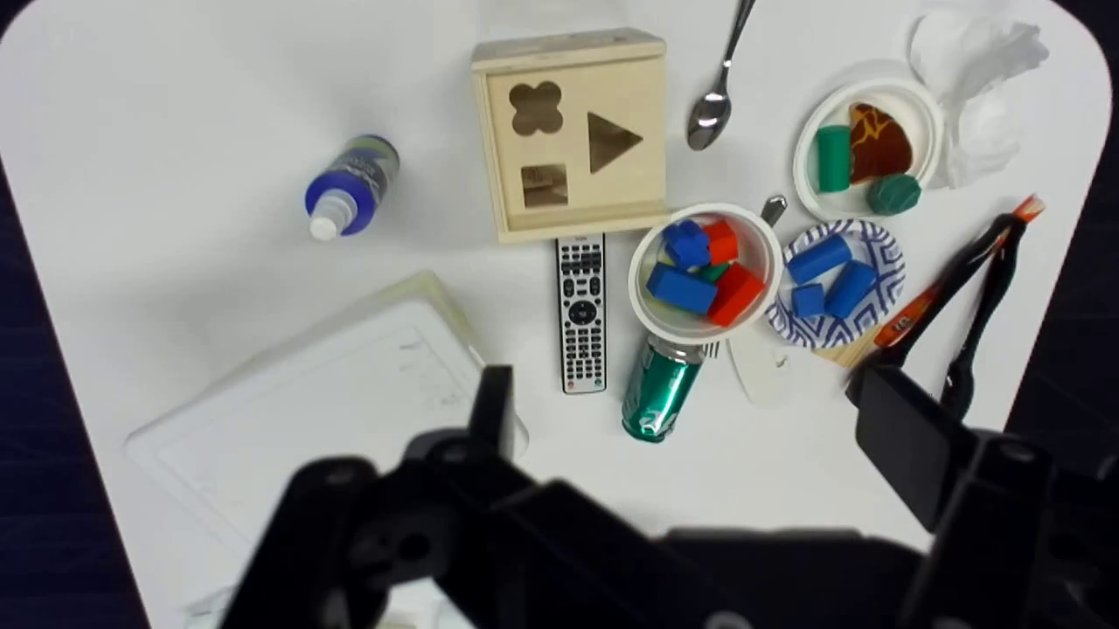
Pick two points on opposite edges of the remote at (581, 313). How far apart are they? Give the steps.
True size ≈ 4.8 cm
Edge pixels: (559, 314), (604, 313)
Size in pixels = √((604 − 559)² + (314 − 313)²) = 45 px
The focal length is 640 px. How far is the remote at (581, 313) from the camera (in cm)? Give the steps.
Distance = focal length × true size ÷ size in pixels = 640 × 4.8 ÷ 45 = 68.3 cm
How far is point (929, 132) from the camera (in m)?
0.630
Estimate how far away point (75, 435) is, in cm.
158.8
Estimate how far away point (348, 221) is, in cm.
46.6
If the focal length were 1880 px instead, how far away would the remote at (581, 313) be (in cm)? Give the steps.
Distance = focal length × true size ÷ size in pixels = 1880 × 4.8 ÷ 45 = 200.5 cm
